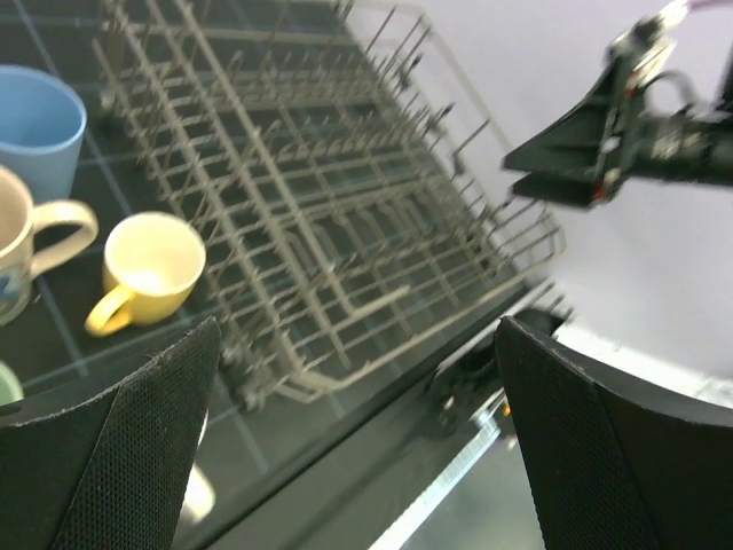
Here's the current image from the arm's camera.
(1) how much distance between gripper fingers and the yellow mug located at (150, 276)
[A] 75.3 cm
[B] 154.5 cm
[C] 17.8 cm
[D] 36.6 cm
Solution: D
